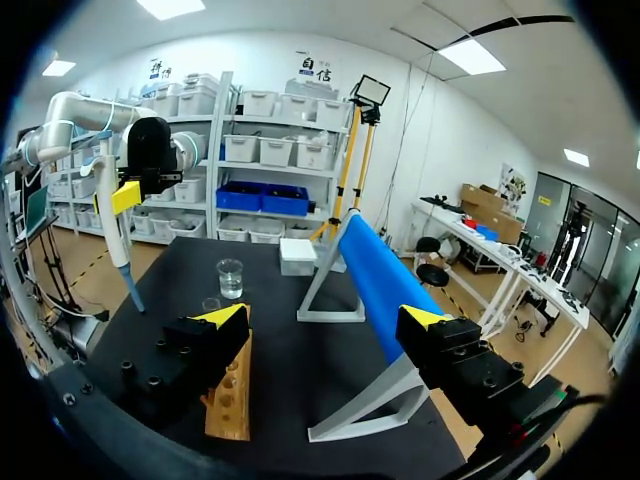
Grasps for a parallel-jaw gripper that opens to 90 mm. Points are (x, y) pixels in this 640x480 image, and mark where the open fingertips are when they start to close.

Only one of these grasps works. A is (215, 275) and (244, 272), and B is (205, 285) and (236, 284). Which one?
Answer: A

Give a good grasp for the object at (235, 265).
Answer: [[214, 276], [247, 274]]

